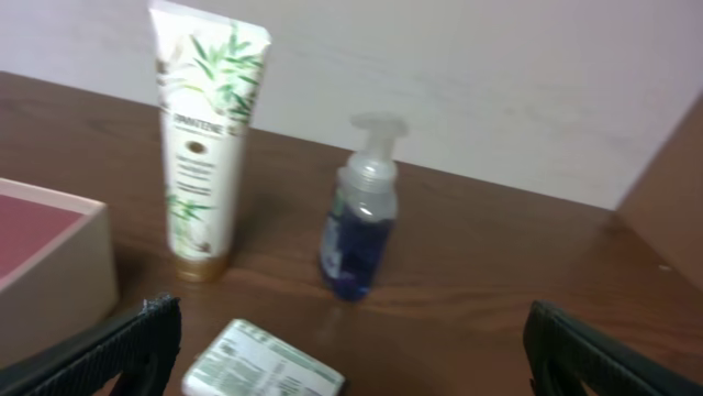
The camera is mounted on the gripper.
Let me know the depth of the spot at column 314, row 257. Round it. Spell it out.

thirty-seven centimetres

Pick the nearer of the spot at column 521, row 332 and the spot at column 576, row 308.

the spot at column 521, row 332

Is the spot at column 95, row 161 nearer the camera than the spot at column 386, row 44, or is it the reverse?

the spot at column 95, row 161

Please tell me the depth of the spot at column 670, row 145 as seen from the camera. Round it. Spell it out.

sixty-one centimetres

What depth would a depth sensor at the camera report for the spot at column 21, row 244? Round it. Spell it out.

twenty-five centimetres

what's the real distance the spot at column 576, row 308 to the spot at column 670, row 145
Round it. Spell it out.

forty-two centimetres

